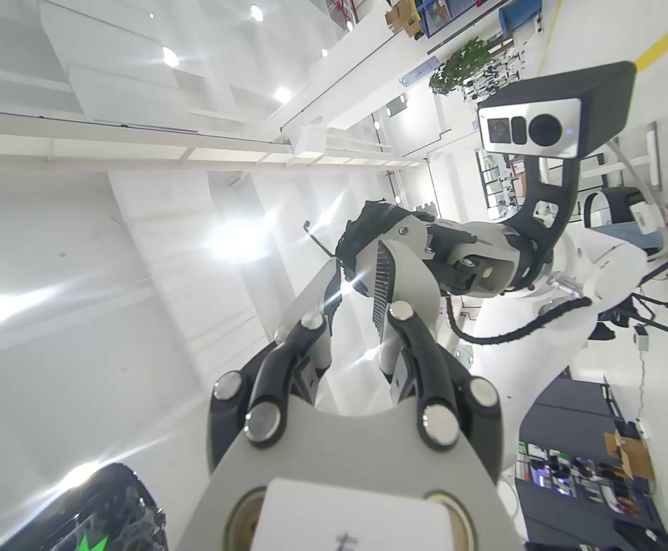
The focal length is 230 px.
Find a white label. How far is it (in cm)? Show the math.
Location: (302, 515)
Endpoints: (260, 514), (448, 514)
Apparent size = 448 - 260 = 188 px
Real size ~ 3.6 cm
Depth = focal length * real size / apparent size = 230 * 3.6 / 188 = 4.4 cm
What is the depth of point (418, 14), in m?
3.718
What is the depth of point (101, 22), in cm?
269.1
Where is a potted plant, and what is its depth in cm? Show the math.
Location: (472, 56)
Endpoints: (450, 57), (468, 78)
Apparent size = sqrt((468 - 450)**2 + (78 - 57)**2) = 28 px
Real size ~ 51.4 cm
Depth = focal length * real size / apparent size = 230 * 51.4 / 28 = 422.2 cm
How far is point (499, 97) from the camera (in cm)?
14.4
